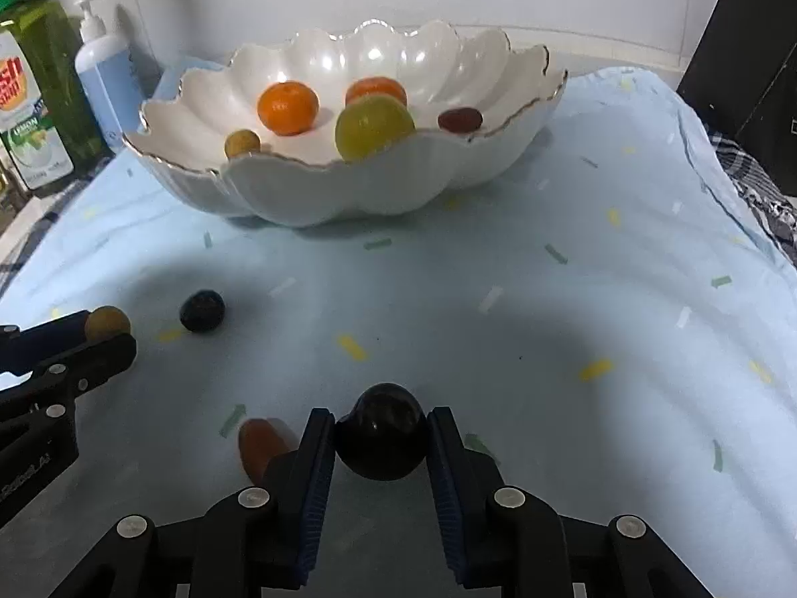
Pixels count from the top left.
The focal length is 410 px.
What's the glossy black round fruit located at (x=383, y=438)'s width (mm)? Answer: ~26 millimetres
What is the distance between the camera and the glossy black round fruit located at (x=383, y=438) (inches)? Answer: ~4.3 inches
